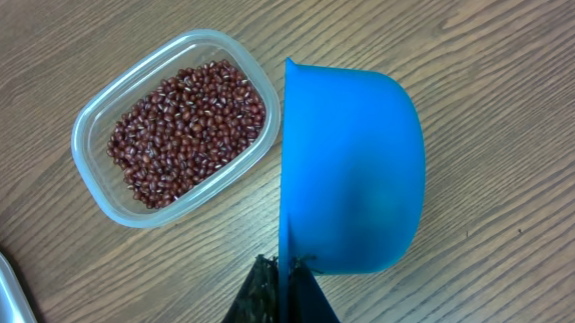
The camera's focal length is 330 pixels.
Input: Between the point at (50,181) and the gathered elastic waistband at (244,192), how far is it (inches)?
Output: gathered elastic waistband not found
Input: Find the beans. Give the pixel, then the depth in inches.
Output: (187,130), 10.6 inches
